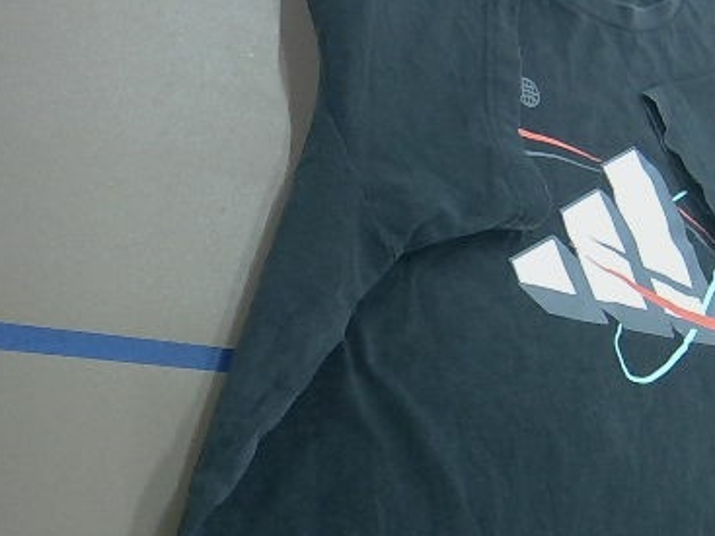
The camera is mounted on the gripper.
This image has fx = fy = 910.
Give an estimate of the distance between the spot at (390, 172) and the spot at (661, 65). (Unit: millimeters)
Just about 253 mm.

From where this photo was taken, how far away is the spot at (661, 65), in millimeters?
Looks like 590 mm.

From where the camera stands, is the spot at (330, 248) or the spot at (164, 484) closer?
Looks like the spot at (164, 484).

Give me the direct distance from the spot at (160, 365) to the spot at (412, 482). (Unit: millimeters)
About 121 mm apart.

